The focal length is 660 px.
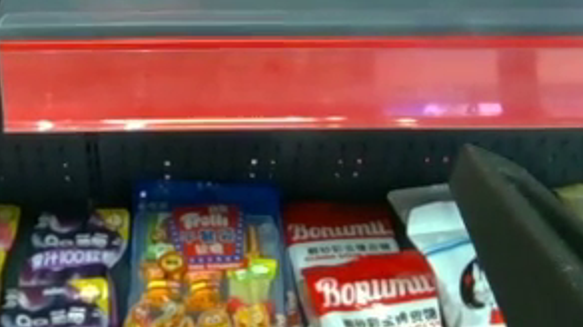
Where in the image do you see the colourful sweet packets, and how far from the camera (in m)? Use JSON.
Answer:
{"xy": [204, 284], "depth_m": 0.629}

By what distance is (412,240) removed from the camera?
2.307 ft

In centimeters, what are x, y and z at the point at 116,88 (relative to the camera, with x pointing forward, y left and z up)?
(32.0, 8.8, 3.8)

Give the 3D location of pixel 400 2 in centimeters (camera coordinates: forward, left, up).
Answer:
(34.7, -5.2, 8.0)

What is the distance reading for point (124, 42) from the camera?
31.3cm

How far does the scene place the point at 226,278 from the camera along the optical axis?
638mm

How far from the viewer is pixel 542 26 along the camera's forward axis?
0.348 metres

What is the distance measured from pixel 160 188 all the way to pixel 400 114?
401 millimetres

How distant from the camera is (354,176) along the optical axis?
769 mm

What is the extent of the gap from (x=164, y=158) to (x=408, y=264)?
0.904ft

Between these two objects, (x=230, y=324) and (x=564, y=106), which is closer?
(x=564, y=106)

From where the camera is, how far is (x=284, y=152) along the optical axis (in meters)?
0.734

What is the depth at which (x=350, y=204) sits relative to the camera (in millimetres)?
750

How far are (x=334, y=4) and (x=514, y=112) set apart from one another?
0.355 feet

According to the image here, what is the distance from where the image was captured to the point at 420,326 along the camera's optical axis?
64.3 centimetres

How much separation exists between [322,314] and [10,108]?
1.325 feet

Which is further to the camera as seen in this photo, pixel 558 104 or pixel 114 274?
pixel 114 274
